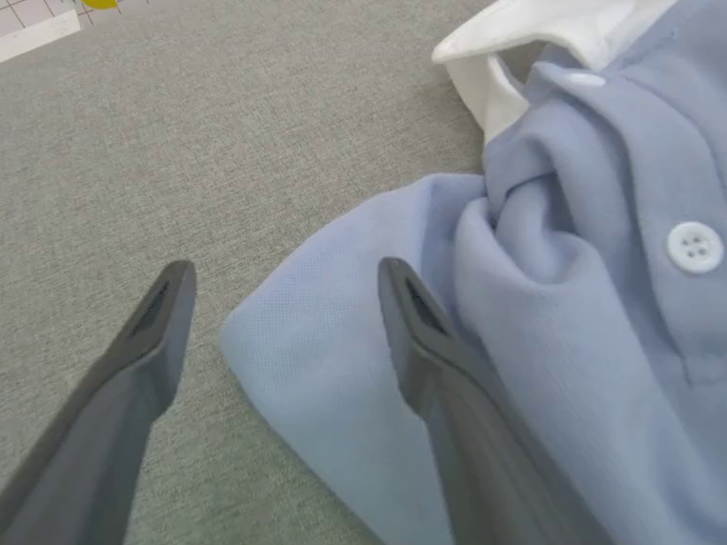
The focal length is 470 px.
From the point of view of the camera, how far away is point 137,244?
168 millimetres

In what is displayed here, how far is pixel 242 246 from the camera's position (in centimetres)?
16.9

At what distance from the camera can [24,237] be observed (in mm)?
169

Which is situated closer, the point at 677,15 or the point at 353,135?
the point at 677,15

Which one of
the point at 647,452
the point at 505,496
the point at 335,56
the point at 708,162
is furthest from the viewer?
the point at 335,56

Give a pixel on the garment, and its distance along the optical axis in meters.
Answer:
(318, 363), 0.134 meters

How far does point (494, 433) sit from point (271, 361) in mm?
77

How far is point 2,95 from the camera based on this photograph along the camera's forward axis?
22.0 centimetres

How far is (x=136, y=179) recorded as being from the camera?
0.184 metres

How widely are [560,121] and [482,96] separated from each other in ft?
0.196

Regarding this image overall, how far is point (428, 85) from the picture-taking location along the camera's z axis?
21.0cm

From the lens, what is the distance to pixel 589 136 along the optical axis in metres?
0.134

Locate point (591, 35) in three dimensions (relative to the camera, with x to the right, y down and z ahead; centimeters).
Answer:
(7.2, -7.6, 15.8)

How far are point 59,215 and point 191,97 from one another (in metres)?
0.084

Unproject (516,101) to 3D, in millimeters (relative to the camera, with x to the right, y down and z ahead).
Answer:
(50, -57, 162)

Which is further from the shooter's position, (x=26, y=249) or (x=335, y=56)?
(x=335, y=56)

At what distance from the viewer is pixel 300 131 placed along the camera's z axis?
19.7cm

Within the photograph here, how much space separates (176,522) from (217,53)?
0.698ft
